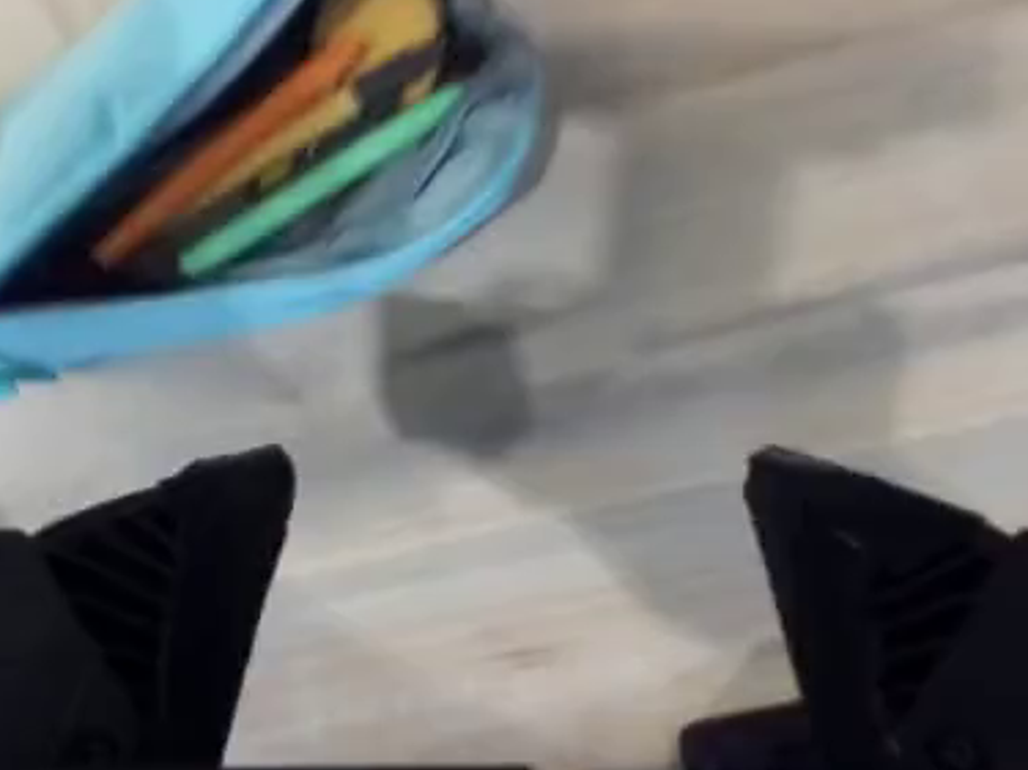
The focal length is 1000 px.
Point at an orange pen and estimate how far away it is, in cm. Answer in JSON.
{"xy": [316, 80], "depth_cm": 31.9}
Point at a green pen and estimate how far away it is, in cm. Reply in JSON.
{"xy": [412, 124], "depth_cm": 32.9}
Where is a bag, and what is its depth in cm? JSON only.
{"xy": [4, 308], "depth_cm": 29.1}
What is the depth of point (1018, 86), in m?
0.35
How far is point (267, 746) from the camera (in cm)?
42.5
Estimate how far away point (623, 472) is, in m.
0.39
